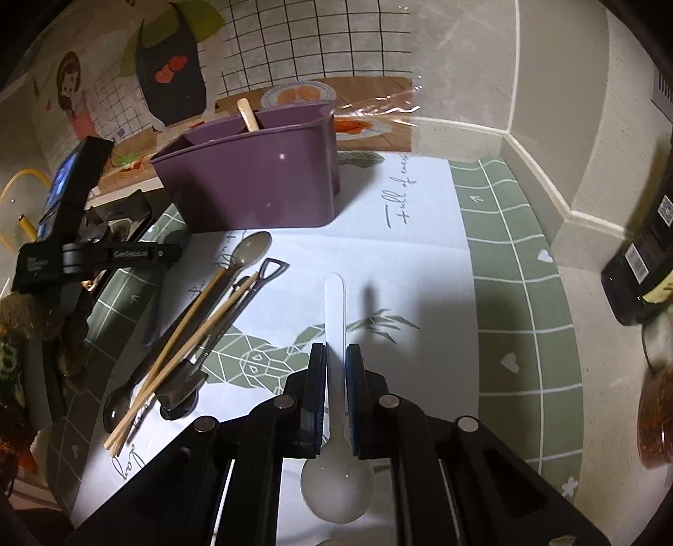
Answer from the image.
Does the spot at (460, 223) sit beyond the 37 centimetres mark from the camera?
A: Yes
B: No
B: No
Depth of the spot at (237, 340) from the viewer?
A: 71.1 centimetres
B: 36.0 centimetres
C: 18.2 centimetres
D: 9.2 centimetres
C: 18.2 centimetres
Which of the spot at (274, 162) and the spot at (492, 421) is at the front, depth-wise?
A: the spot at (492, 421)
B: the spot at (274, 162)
A: the spot at (492, 421)
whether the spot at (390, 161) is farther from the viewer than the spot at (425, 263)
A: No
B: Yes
B: Yes
